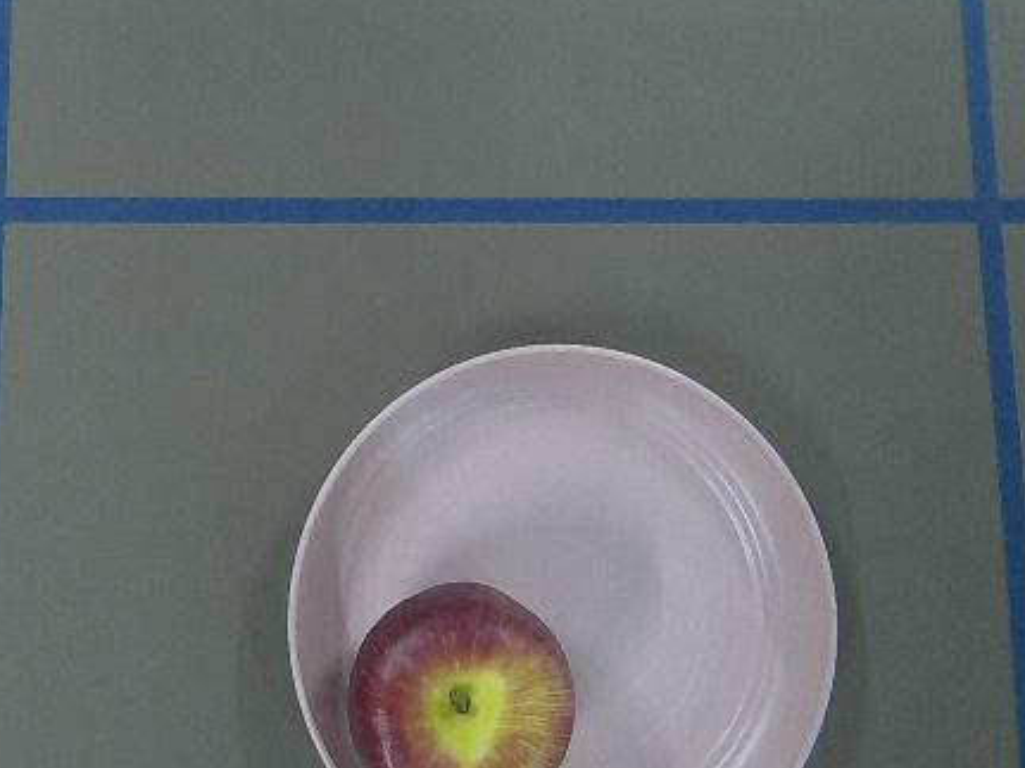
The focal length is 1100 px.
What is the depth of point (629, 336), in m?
0.44
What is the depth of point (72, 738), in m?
0.41
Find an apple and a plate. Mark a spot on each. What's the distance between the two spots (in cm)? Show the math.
Apple: at (462, 700), depth ≈ 35.3 cm
Plate: at (579, 479), depth ≈ 42.8 cm
Difference in the image plane ≈ 8.0 cm
Depth difference = 42.8 - 35.3 = 7.5 cm
Total distance = √(difference in the image plane² + depth difference²) = √(8.0² + 7.5²) = 11.0 cm
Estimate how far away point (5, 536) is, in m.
0.42
